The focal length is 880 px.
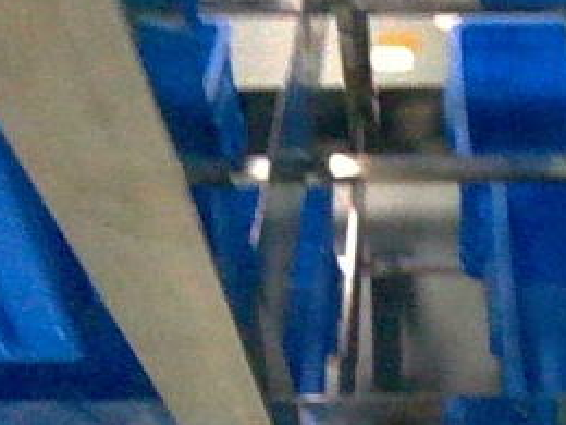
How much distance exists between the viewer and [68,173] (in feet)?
0.77

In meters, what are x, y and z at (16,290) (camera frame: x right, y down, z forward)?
(-0.114, 0.036, 0.412)

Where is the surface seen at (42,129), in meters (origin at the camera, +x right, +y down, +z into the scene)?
(-0.054, -0.018, 0.223)

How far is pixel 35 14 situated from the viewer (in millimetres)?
196

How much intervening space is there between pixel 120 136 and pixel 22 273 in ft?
0.66

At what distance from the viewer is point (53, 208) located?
24.6 centimetres

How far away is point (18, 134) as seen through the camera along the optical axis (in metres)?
0.23

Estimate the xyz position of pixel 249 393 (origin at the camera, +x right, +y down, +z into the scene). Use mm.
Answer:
(-13, 67, 330)

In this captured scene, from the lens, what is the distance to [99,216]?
0.812 ft

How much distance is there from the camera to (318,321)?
2.791ft

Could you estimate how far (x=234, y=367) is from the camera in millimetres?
312

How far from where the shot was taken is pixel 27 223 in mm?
390

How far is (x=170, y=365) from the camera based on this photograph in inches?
12.28
